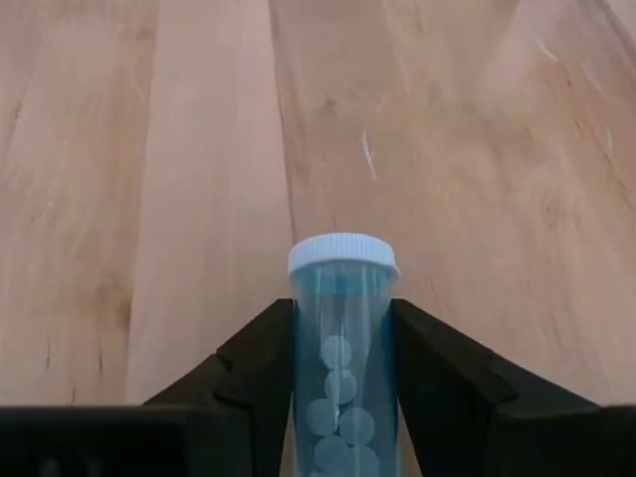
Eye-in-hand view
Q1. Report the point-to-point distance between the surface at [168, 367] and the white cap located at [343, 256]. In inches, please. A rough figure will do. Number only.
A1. 2

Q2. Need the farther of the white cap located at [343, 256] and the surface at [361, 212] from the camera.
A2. surface at [361, 212]

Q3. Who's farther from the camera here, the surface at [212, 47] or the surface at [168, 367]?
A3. surface at [212, 47]

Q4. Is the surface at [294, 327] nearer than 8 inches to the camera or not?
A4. yes

